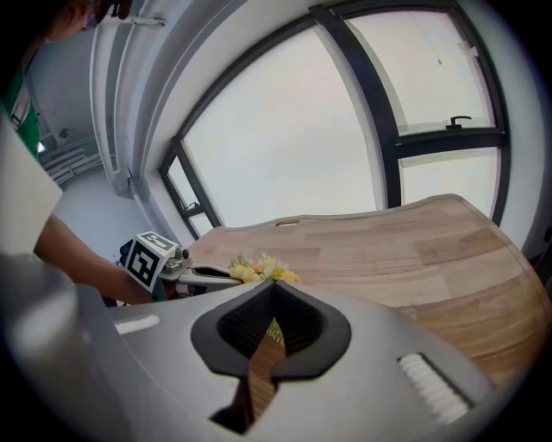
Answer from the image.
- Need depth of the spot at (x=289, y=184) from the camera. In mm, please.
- The depth is 923 millimeters.
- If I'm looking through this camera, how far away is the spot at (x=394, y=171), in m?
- It's roughly 0.490 meters from the lens.
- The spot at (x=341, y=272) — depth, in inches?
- 10.2 inches, roughly.
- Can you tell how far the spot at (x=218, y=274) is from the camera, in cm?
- 22.4 centimeters, roughly.
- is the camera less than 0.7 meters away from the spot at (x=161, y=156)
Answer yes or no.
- No
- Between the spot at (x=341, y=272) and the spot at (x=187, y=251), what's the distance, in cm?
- Around 32.1 centimeters, point to point.
